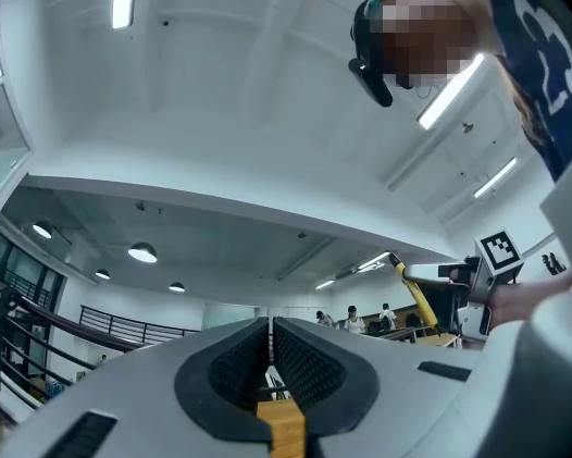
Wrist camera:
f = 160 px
the surface at (303, 307) distance to camera:
6.85 metres
camera depth of the surface at (148, 313):
4.58 metres
depth of the surface at (351, 232):
1.86 metres
the surface at (166, 263) depth:
5.51 metres
the surface at (187, 118) depth from viewpoint:
1.83 metres
the surface at (166, 263) distance from the surface at (351, 232):
6.75 metres
the surface at (290, 130) z distance from camera:
2.40 metres
distance from camera to the surface at (311, 258):
5.29 metres
